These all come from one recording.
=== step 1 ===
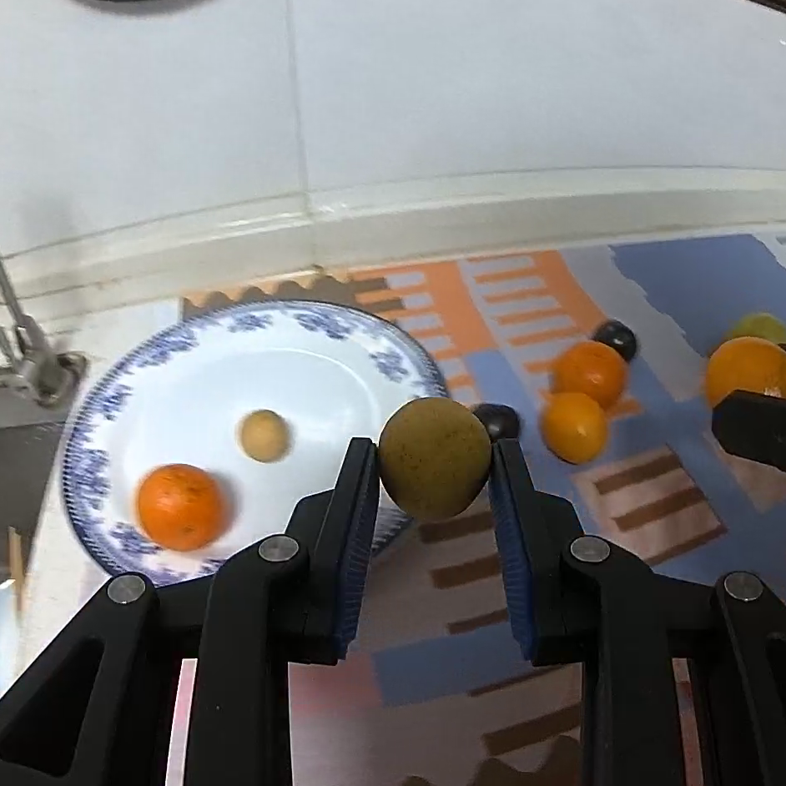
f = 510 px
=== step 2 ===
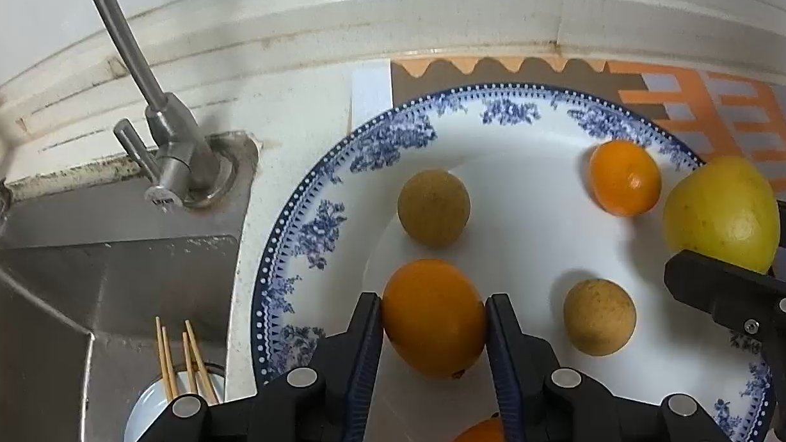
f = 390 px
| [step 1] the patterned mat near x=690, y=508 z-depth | 217 mm |
